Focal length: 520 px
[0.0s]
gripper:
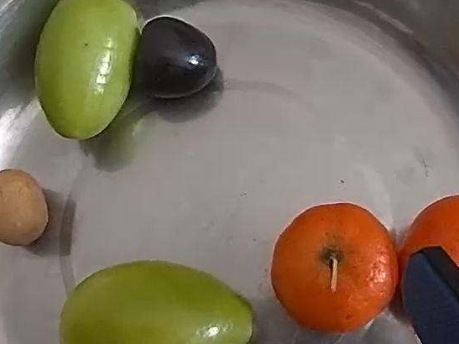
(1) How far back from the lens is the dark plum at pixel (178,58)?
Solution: 17.4 centimetres or so.
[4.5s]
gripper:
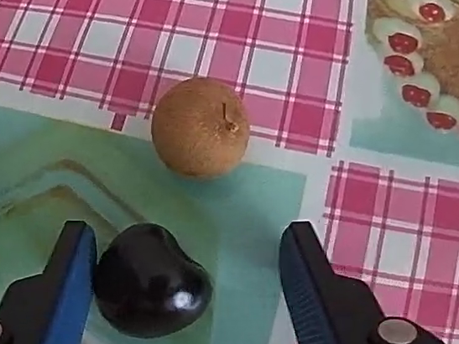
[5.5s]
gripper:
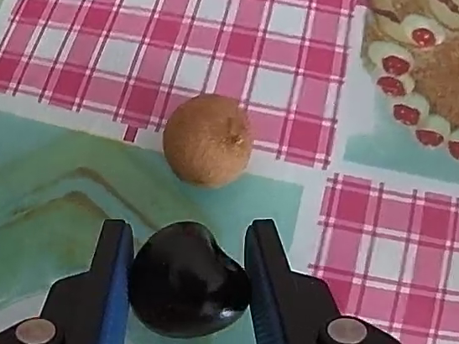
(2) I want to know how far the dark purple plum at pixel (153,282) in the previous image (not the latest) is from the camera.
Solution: About 11.0 centimetres.
